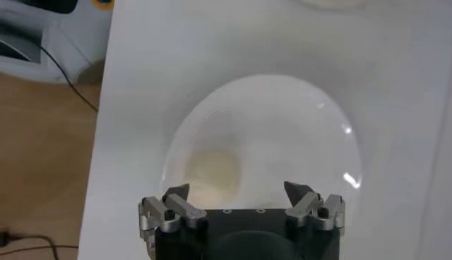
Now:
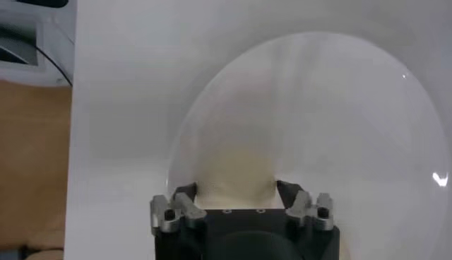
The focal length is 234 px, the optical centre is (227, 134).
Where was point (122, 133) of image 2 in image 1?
[134, 135]
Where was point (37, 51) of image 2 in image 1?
[41, 51]
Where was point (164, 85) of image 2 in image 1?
[167, 102]
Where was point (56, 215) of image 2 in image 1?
[41, 204]
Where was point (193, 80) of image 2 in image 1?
[188, 100]
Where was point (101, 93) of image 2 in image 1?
[121, 105]
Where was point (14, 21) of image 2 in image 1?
[22, 22]
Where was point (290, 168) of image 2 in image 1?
[253, 167]
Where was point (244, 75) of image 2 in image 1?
[224, 100]
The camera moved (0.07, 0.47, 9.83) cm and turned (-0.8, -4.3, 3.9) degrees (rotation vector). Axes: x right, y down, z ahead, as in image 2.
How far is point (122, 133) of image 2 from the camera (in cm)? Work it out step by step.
Same point in image 1: (134, 135)
Lens distortion: small
With the camera's turn undone = (134, 135) rotated by (0.8, 4.3, -3.9) degrees = (154, 137)
Parallax in x = 154 - 122 = 32 px
Pixels from centre = 154 - 227 = -73 px
Depth = (focal length * move right - pixels from centre * move ahead) / parallax = (234 * 0.07 - (-73) * 9.83) / 32 = (16.38 - (-717.59)) / 32 = 733.97 / 32 = 22.9 cm
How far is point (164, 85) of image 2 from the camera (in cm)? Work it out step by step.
Same point in image 1: (167, 102)
Lens distortion: small
With the camera's turn undone = (167, 102) rotated by (0.8, 4.3, -3.9) degrees = (183, 103)
Parallax in x = 183 - 164 = 19 px
Pixels from centre = 183 - 227 = -44 px
Depth = (focal length * move right - pixels from centre * move ahead) / parallax = (234 * 0.07 - (-44) * 9.83) / 19 = (16.38 - (-432.52)) / 19 = 448.9 / 19 = 23.6 cm
